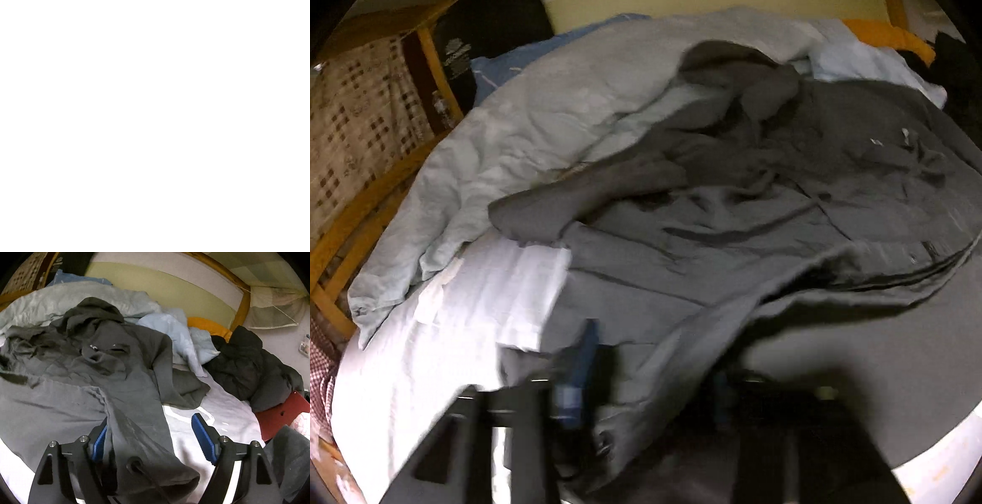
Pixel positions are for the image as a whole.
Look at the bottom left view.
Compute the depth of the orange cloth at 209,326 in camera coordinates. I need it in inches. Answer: 29.1 inches
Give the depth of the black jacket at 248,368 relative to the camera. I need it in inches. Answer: 13.9 inches
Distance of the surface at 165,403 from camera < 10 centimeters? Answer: no
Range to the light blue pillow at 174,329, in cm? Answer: 46.3 centimeters
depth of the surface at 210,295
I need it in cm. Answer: 75.6 centimeters
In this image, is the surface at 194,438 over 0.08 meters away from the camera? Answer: yes
